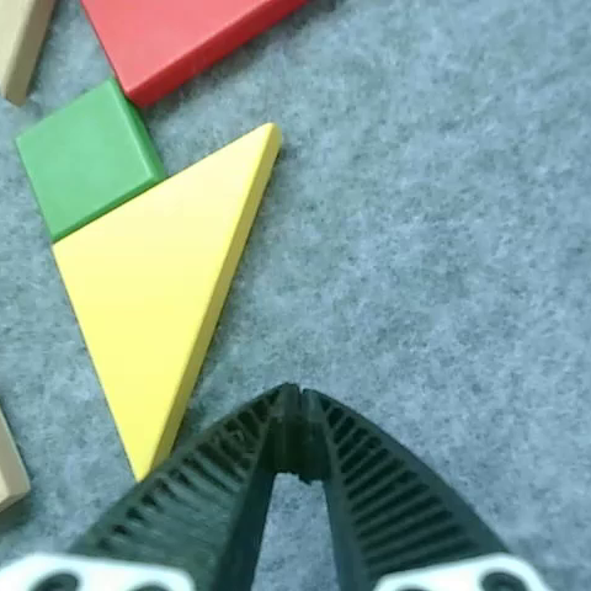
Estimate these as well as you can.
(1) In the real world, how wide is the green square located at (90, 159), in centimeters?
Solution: 3.5 cm.
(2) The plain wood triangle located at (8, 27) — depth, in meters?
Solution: 0.160 m.
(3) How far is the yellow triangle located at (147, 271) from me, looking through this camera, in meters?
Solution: 0.140 m.
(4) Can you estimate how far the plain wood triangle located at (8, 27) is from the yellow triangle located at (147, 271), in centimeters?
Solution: 8.8 cm.
